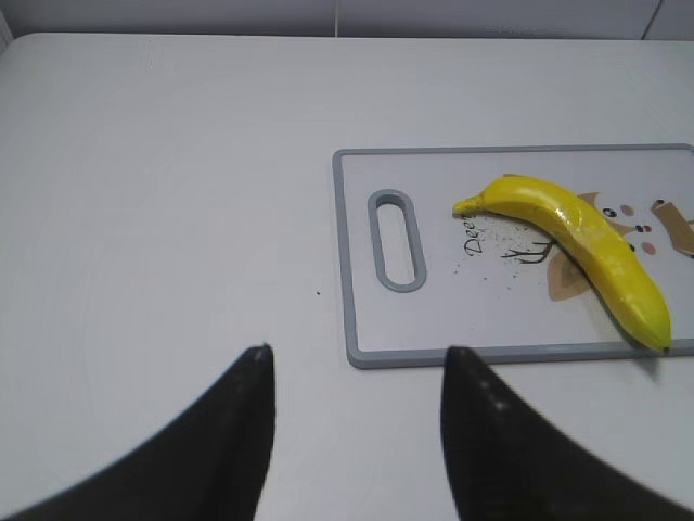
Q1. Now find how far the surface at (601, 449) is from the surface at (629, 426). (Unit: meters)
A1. About 0.33 m, straight-line.

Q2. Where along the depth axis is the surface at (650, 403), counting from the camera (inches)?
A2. Its depth is about 15 in.

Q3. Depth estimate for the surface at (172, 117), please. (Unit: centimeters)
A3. About 56 cm.

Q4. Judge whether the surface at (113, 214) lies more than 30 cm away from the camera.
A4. Yep

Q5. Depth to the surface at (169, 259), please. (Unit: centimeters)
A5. It's 44 cm away.

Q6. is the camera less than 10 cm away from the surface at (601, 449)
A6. Yep

